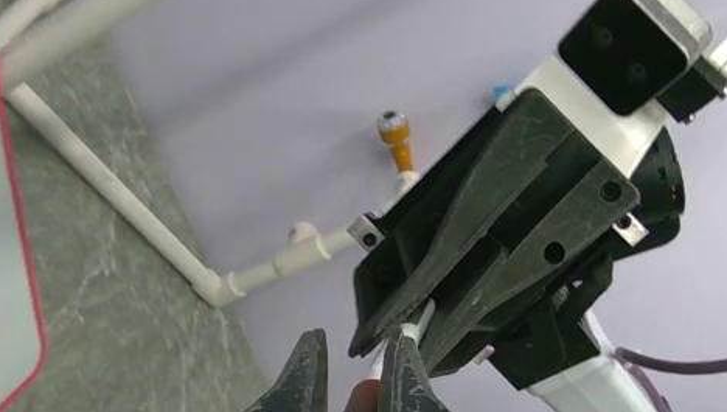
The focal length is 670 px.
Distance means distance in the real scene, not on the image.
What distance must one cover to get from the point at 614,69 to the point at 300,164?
68.3 centimetres

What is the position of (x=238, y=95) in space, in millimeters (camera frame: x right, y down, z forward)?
(-168, -148, 936)

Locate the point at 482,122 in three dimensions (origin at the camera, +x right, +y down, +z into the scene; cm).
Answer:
(4.8, -3.4, 27.5)

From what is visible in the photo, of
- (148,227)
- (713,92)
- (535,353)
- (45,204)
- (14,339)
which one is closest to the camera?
(713,92)

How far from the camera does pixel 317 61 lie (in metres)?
0.907

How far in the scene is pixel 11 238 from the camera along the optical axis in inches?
19.89

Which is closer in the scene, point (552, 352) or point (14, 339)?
point (552, 352)

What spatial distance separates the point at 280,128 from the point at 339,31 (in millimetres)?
148

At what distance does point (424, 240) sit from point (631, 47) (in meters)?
0.108

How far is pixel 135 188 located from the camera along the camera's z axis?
842 mm

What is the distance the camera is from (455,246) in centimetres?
23.3

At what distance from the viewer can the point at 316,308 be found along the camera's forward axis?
92.5 centimetres

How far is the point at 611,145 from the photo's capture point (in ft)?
0.880

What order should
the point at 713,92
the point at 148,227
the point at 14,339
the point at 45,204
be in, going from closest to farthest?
the point at 713,92, the point at 14,339, the point at 45,204, the point at 148,227

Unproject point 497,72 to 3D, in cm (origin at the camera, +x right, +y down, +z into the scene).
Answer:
(17.0, -16.7, 85.6)

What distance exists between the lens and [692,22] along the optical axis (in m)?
0.252

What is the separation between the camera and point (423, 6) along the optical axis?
869 mm

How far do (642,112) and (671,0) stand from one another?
4.3 cm

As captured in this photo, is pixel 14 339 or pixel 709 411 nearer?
pixel 14 339

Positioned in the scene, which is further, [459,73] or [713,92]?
[459,73]

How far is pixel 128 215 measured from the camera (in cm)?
78.4

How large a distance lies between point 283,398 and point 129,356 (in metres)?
0.647

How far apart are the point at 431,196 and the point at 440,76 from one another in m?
0.629
